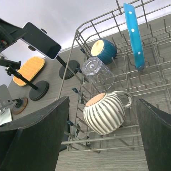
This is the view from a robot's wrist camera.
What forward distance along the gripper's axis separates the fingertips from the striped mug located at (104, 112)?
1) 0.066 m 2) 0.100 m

1

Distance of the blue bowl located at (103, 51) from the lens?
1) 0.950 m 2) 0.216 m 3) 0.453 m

3

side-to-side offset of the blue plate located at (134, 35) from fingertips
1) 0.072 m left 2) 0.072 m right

2

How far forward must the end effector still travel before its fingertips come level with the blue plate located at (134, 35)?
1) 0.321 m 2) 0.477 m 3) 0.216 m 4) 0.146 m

3

